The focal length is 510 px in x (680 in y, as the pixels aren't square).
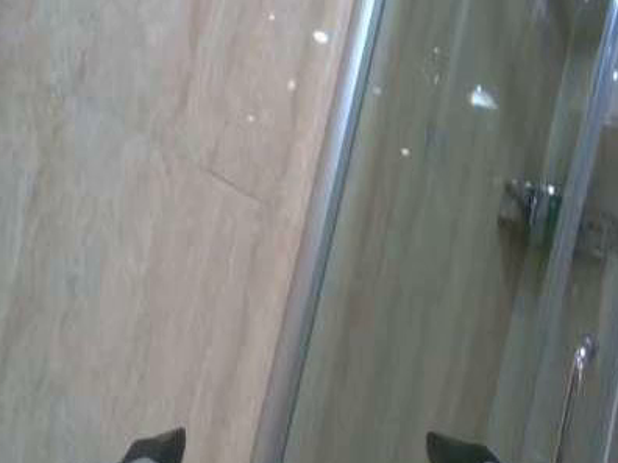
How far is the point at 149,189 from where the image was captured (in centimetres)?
62.7

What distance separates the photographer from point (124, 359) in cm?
61.9

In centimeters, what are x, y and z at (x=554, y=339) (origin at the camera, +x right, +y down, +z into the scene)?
(26.4, 8.8, 56.2)

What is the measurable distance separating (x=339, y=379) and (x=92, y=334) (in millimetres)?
343

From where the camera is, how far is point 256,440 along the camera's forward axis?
0.769 meters

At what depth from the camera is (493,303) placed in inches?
24.31

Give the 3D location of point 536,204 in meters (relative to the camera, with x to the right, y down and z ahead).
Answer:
(0.264, -0.023, 0.615)

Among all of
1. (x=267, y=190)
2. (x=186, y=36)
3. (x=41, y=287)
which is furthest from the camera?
(x=267, y=190)

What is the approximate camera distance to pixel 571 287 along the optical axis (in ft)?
1.873

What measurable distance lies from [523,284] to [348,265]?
259mm

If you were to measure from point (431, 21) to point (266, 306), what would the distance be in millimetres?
410

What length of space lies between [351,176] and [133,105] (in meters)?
0.347

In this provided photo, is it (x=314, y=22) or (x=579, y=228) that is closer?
(x=579, y=228)

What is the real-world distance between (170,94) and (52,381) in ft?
0.963

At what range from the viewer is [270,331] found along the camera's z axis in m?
0.782

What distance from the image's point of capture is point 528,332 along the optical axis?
581 mm

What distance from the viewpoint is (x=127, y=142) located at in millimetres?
603

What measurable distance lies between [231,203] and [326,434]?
283 millimetres

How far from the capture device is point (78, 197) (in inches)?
22.30

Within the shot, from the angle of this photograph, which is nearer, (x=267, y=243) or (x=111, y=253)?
(x=111, y=253)

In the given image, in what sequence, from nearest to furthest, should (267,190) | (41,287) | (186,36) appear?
(41,287)
(186,36)
(267,190)

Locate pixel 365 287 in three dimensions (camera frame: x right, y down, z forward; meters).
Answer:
(0.081, 0.061, 0.747)

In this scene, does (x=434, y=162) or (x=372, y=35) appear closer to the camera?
(x=434, y=162)
